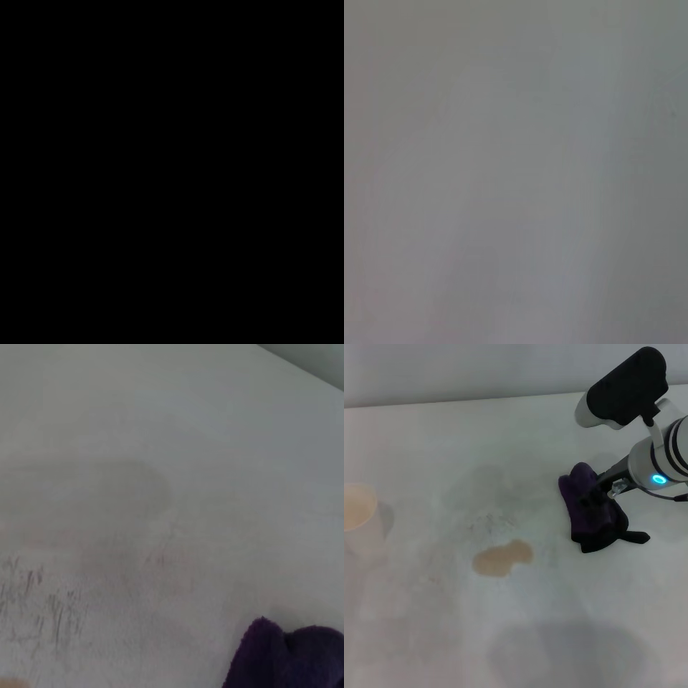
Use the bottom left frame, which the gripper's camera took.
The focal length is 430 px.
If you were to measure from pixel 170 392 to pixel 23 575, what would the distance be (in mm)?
178

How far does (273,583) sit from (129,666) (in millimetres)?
101

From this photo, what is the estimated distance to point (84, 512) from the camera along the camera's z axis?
277mm

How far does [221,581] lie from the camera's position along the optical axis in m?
0.27

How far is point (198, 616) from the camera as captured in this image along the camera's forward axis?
0.832 ft

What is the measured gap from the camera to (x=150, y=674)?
23.4cm

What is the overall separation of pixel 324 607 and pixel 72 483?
0.584 feet

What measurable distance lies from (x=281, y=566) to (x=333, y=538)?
0.155 feet

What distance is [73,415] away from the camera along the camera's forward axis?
315 mm

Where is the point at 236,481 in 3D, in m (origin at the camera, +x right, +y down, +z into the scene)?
(0.045, -0.024, 0.306)

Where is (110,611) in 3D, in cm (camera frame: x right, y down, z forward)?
(-3.5, 5.4, 24.8)

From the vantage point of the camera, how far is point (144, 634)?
24.4 cm

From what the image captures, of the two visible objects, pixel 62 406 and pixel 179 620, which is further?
pixel 62 406

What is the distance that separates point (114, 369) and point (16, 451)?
4.14 inches

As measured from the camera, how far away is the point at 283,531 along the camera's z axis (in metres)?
0.29

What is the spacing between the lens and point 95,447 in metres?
0.30

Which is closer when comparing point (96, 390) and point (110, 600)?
point (110, 600)

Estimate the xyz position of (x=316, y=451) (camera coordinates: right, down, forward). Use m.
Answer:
(0.111, -0.049, 0.331)

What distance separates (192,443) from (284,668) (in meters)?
0.17

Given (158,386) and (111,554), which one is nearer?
(111,554)

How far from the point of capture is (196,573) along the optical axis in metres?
0.27
